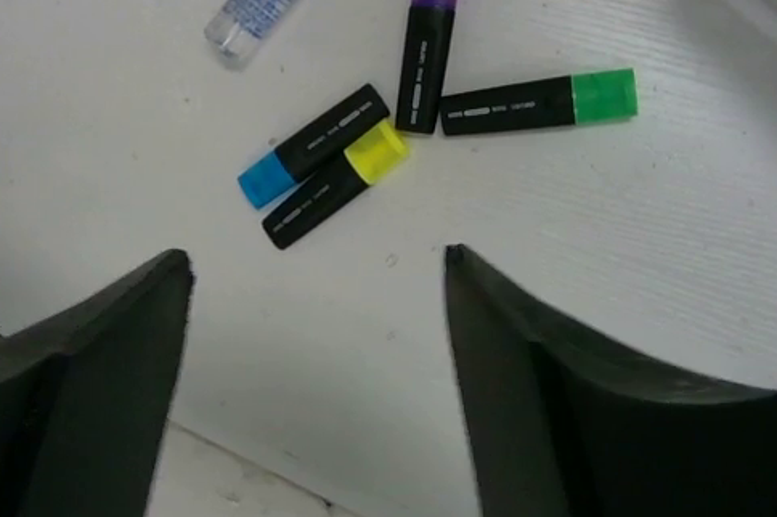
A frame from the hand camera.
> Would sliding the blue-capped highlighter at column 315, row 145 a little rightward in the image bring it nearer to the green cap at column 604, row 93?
Yes
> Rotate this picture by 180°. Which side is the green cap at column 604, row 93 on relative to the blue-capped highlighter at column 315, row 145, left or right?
Left
